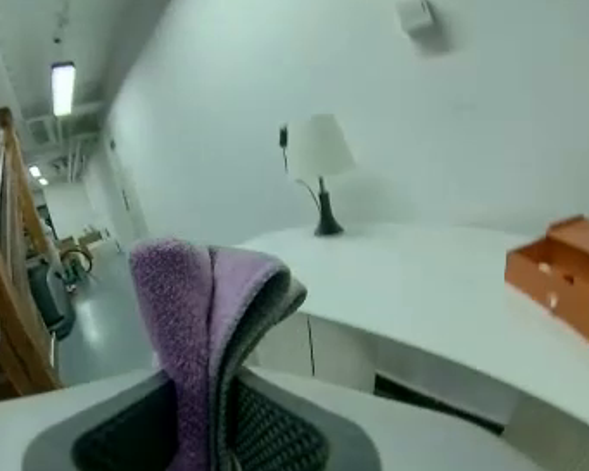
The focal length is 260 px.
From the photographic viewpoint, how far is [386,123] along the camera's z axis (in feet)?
2.513

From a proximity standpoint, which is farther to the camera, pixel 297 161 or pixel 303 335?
pixel 297 161

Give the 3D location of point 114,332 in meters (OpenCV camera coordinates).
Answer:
(-1.325, 0.774, 1.596)

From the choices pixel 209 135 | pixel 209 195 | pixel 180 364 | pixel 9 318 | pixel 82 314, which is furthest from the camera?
pixel 82 314

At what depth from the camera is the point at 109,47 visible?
169.0cm

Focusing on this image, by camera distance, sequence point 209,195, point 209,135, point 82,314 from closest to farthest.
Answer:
1. point 209,135
2. point 209,195
3. point 82,314

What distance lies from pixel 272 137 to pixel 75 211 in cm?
463.2

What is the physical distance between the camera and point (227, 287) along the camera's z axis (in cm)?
9.5

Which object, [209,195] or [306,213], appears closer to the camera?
[306,213]

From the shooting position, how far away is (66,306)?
5.325 ft

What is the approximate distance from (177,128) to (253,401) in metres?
1.792

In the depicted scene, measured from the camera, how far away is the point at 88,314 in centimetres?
184.7

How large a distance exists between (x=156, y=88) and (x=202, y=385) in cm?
202.5

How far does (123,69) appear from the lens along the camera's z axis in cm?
175.8

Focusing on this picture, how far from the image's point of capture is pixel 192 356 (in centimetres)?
8.3

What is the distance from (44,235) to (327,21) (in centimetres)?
270.6

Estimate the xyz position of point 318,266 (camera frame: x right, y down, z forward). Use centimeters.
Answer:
(6.1, 7.7, 67.0)

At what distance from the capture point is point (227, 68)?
1059 mm

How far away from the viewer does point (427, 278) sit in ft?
1.736

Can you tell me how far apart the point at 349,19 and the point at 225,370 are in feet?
3.094

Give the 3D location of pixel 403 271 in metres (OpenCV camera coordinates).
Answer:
(0.234, 0.075, 0.574)

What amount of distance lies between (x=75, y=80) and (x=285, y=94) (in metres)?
2.667

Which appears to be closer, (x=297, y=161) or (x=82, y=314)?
(x=297, y=161)
